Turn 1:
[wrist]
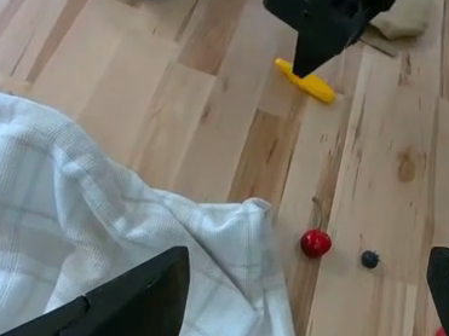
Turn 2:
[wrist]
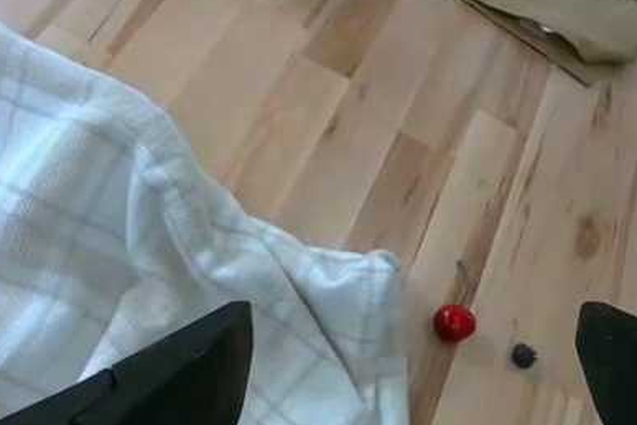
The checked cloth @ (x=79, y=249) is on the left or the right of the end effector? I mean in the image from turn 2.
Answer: left
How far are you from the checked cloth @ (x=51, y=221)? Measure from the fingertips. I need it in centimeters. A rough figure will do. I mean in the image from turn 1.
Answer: 20 centimetres
